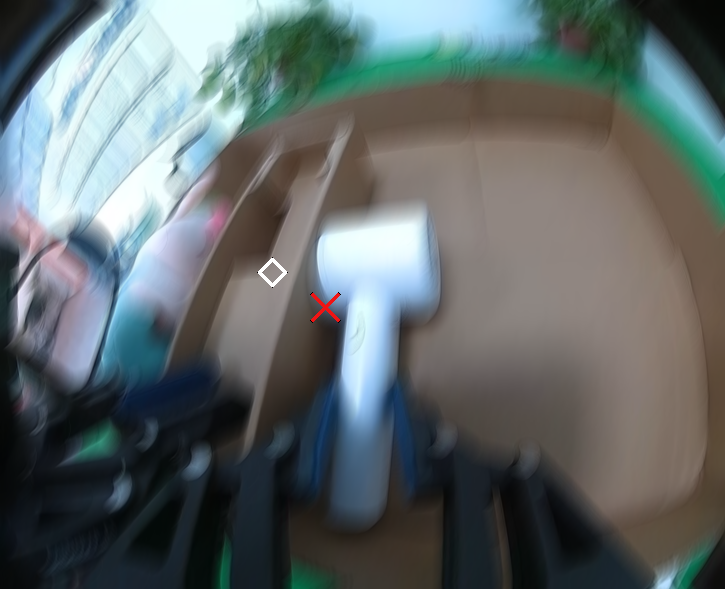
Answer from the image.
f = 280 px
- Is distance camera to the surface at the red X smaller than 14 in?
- Yes.
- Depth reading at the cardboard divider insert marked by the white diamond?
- About 6.6 in.
